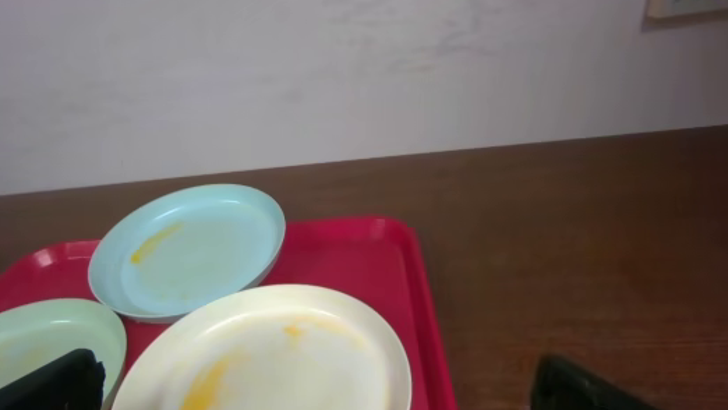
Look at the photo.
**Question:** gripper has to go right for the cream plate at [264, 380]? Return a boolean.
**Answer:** False

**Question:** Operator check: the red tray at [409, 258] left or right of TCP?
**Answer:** Right.

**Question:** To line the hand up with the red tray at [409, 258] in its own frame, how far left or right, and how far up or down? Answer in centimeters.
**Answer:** Right by 8.2 centimeters and down by 13.4 centimeters.

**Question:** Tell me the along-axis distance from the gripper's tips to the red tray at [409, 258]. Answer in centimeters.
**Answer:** 27.3 centimeters.

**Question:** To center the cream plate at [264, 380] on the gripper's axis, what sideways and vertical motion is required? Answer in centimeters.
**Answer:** Left by 3.5 centimeters and down by 16.2 centimeters.

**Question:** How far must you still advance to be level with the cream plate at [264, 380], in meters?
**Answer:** 0.159 meters.

